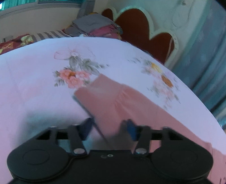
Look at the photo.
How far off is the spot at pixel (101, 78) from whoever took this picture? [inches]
8.6 in.
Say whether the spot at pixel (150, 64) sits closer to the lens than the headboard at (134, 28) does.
Yes.
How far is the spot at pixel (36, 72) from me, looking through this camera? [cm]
16.6 cm.
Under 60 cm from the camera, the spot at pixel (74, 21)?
No.
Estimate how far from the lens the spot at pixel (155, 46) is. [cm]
115.5 cm.
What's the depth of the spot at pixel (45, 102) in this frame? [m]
0.140 m.
